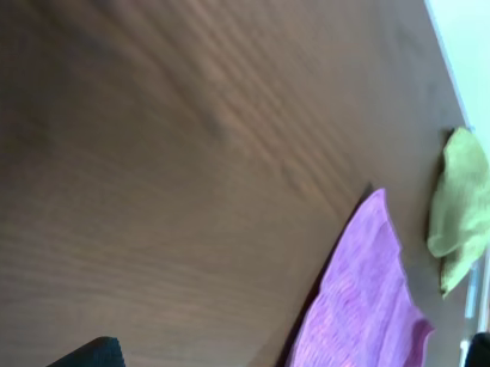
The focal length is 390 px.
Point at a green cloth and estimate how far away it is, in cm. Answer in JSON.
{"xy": [466, 199], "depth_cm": 64.0}
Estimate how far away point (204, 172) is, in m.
0.22
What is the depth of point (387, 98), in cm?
43.6
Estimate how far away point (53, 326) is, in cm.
15.9
